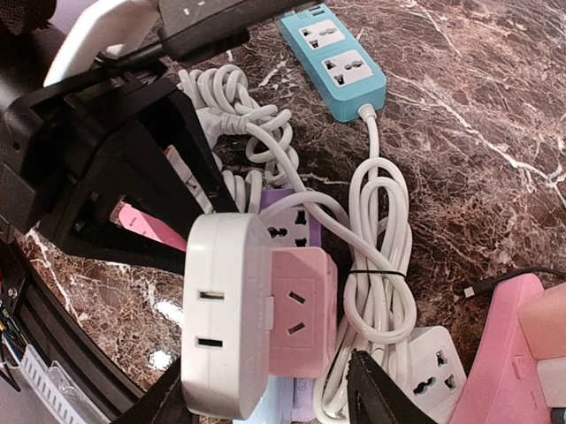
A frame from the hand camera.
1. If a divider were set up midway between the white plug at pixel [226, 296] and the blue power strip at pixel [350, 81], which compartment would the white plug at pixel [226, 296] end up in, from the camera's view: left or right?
Left
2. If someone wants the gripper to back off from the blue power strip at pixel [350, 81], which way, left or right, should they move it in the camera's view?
Left
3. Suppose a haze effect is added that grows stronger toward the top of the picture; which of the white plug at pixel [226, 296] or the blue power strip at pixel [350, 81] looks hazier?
The blue power strip
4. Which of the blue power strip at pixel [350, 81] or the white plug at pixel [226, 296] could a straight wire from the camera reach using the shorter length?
The white plug
